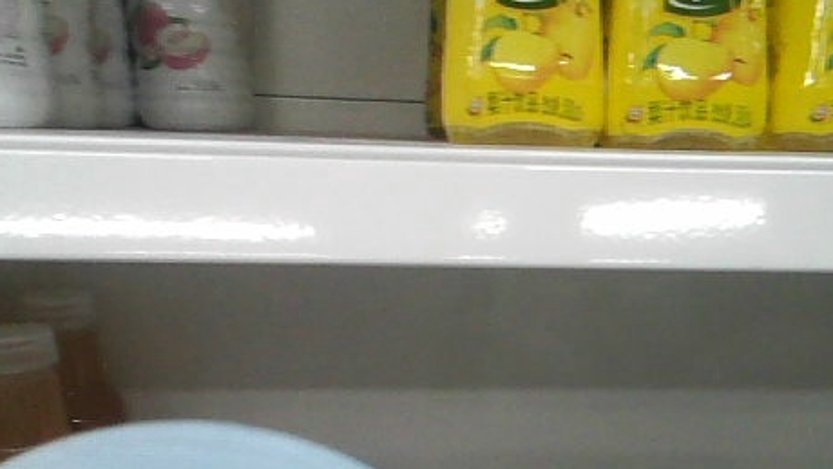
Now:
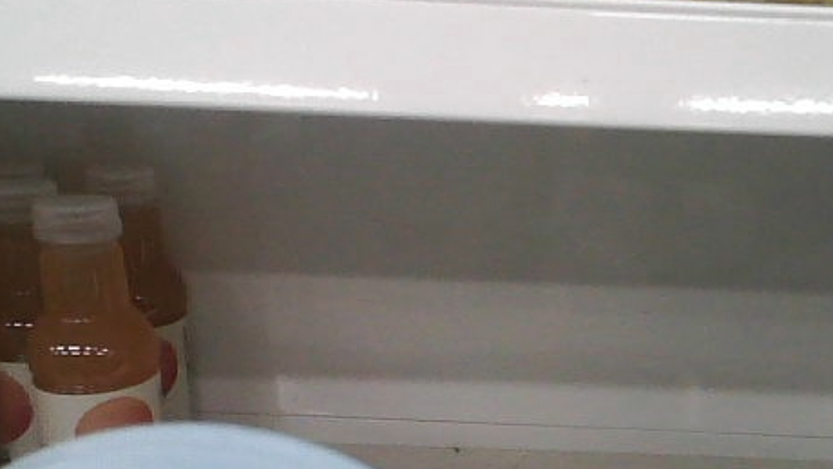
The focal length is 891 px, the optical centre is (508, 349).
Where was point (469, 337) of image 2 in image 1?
[418, 444]
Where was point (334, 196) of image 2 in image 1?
[278, 311]
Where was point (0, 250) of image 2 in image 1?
out of view
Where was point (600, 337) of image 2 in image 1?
[548, 439]
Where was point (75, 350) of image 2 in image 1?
out of view
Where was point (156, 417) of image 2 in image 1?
out of view
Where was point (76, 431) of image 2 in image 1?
out of view
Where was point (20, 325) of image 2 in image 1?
out of view
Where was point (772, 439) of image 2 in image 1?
out of view
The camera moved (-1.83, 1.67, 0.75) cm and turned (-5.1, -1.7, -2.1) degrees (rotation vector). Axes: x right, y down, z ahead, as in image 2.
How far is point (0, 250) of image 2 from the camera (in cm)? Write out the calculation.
Match in image 1: out of view, so can't triangulate
Depth by eye ≈ 49.4 cm
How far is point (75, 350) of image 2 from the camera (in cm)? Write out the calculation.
Match in image 1: out of view, so can't triangulate
Depth by eye ≈ 46.3 cm
